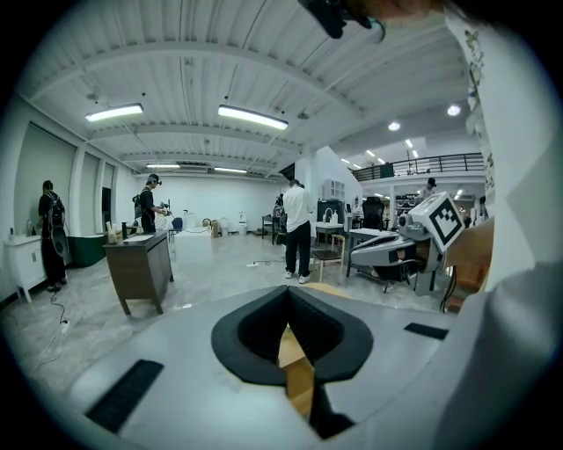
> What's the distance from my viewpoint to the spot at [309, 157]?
about 122.5 in
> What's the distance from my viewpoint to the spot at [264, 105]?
about 72.7 in
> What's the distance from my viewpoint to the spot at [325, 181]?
about 171.7 in
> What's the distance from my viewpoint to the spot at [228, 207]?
about 210.5 in
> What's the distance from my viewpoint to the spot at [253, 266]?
about 95.0 in
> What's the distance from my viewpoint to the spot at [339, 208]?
about 113.0 in
